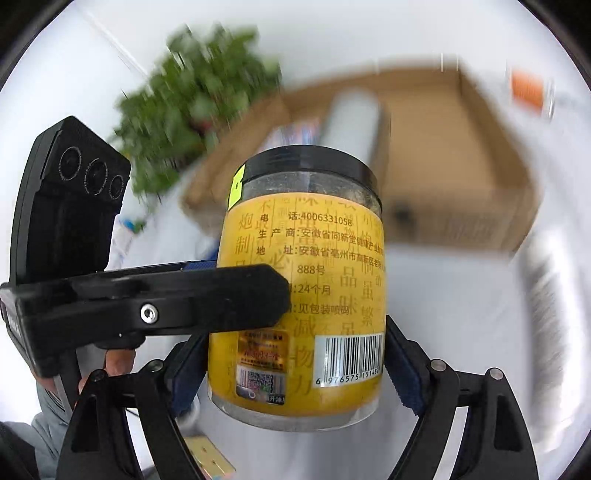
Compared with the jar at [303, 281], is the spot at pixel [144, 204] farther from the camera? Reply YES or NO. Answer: YES
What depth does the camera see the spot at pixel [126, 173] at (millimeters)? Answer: About 140 mm
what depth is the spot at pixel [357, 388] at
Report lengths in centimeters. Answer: About 7.1 cm
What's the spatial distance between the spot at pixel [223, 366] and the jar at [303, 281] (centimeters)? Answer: About 4.4 cm
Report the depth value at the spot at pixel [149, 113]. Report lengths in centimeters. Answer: About 41.9 cm
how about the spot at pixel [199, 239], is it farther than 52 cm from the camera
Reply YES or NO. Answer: NO
